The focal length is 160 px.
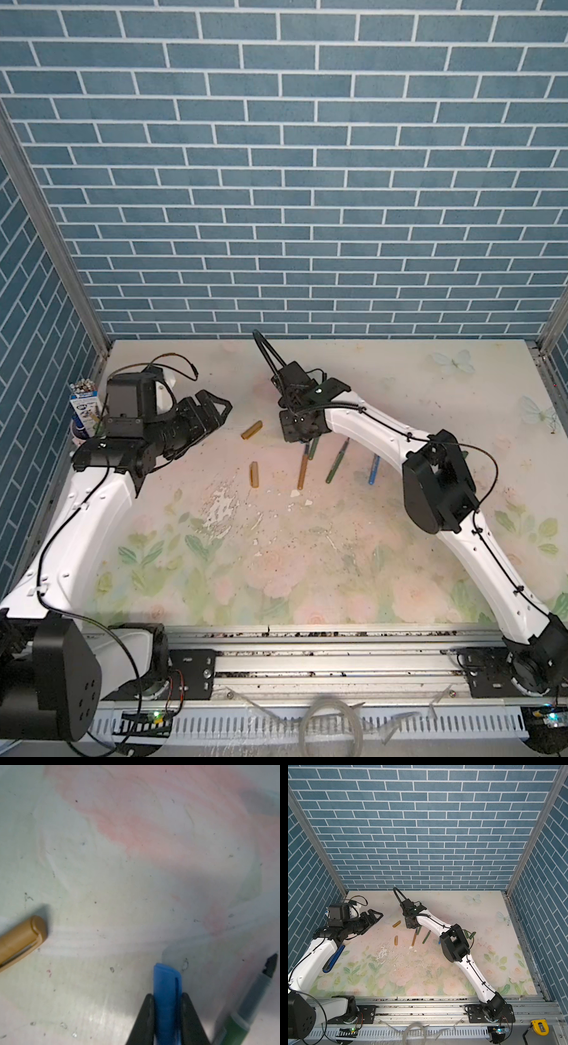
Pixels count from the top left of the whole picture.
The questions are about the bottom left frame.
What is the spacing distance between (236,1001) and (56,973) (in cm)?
11.5

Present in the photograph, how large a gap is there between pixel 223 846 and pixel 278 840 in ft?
0.11

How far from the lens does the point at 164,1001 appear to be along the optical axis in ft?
0.28

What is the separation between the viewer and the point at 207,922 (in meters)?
0.09

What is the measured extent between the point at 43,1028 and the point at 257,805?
0.629ft

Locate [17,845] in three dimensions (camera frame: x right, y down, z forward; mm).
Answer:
(-79, -36, 118)

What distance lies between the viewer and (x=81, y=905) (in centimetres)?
10.8

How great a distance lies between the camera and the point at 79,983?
0.351 feet

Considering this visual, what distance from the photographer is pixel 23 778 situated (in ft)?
0.39

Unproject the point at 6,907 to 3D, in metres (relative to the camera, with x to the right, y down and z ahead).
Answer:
(-0.086, 0.002, 0.118)

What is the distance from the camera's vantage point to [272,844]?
8.8cm

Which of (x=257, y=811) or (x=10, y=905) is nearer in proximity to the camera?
(x=257, y=811)

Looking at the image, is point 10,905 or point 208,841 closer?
point 208,841

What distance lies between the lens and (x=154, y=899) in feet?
0.33

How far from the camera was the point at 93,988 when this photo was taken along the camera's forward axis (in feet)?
0.34

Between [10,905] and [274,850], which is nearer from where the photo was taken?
[274,850]

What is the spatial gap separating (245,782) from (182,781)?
0.04 m
